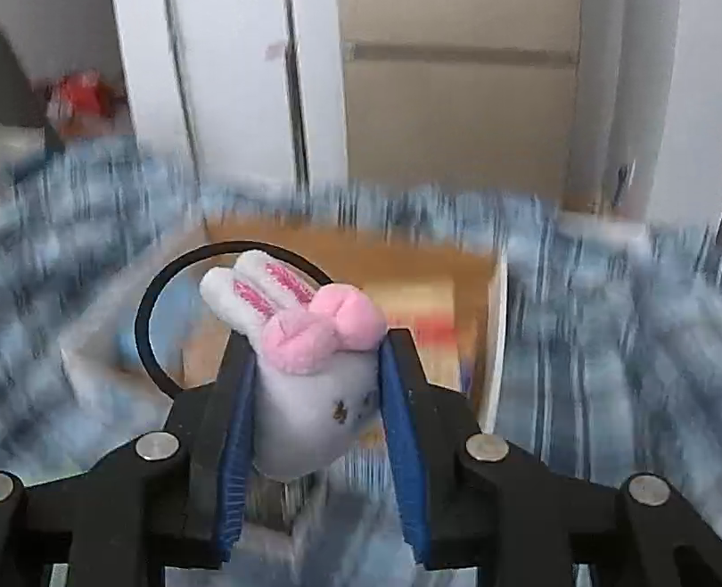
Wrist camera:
<question>Order the blue plaid cloth at (610, 320) and the small white plush rabbit at (307, 365) by distance to the camera: which is closest?</question>
<answer>The small white plush rabbit, I think.</answer>
<question>Order point (71, 461) and point (32, 216) by distance to the camera: which is closest?</question>
<answer>Point (71, 461), I think.</answer>
<question>Order point (78, 230) and point (457, 533) by distance to the camera: which is closest?</question>
<answer>Point (457, 533), I think.</answer>
<question>Order point (16, 265) and point (217, 134) by distance to the camera: which is closest?</question>
<answer>Point (16, 265), I think.</answer>
